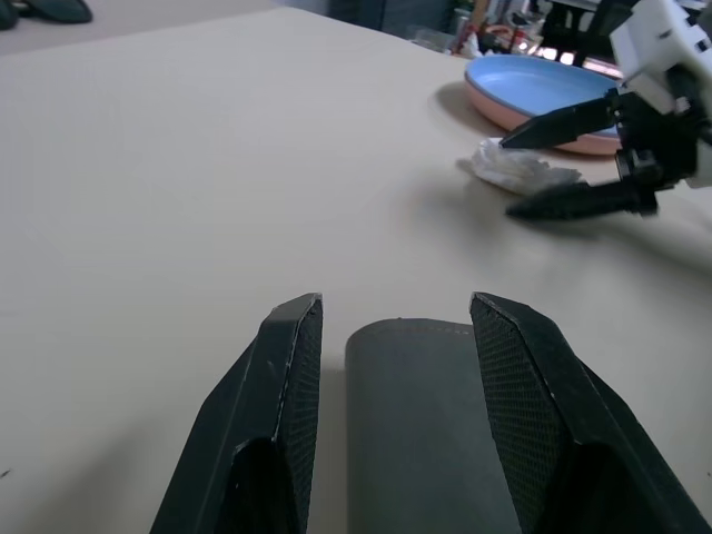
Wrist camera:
[request] How far back from the lens is the surface at <444, 219>? In inches, please.
[reply] 10.5 inches
[request] How far back from the lens is the surface at <574, 68>? In inches, please.
[reply] 19.2 inches
[request] How far back from the lens is the surface at <388, 412>? In inches, please.
[reply] 4.9 inches
[request] How far back from the lens is the surface at <231, 375>? In inches, please.
[reply] 2.7 inches
[request] How far back from the lens is the surface at <565, 381>? In inches, please.
[reply] 2.6 inches
[request] How far back from the lens is the surface at <554, 507>? In inches, please.
[reply] 2.5 inches
[request] Please tell me the depth of the surface at <513, 199> as seen from the camera. In inches, please.
[reply] 11.9 inches
[request] Tell me how far it is between the surface at <554, 507> and the surface at <565, 381>. In inches, please.
[reply] 0.7 inches
